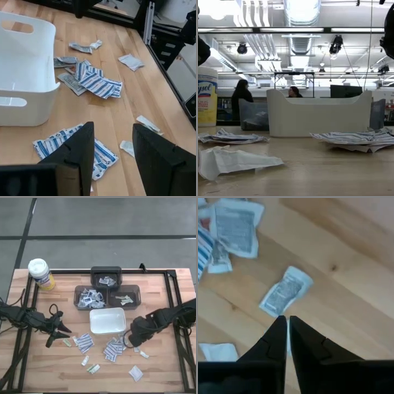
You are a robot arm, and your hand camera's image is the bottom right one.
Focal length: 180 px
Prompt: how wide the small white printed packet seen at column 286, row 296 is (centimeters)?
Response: 2.6 cm

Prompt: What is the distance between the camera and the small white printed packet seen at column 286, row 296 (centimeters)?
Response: 18.3 cm

